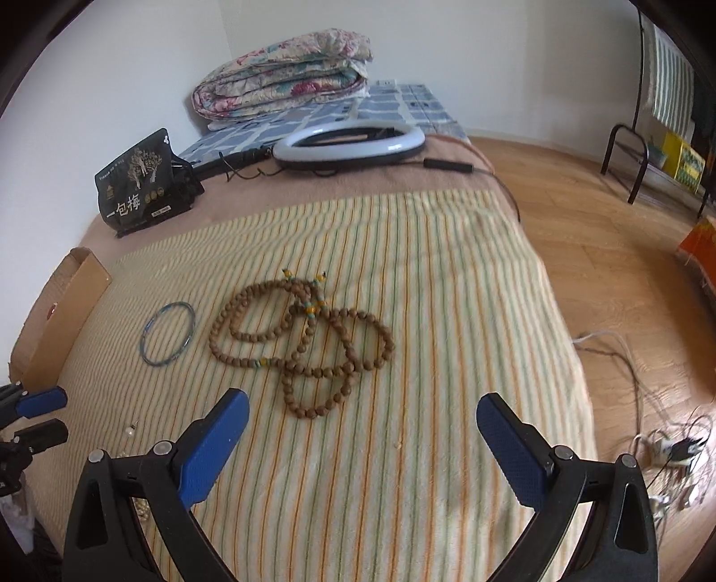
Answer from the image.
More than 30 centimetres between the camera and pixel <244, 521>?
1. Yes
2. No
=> 2.
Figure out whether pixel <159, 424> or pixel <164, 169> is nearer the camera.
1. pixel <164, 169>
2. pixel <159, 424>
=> 2.
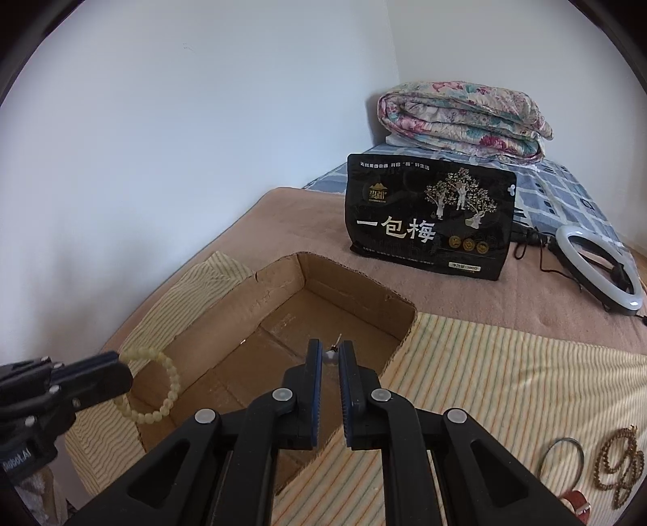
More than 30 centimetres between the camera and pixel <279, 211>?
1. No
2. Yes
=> 2.
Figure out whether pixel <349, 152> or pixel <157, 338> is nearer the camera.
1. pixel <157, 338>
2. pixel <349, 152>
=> 1.
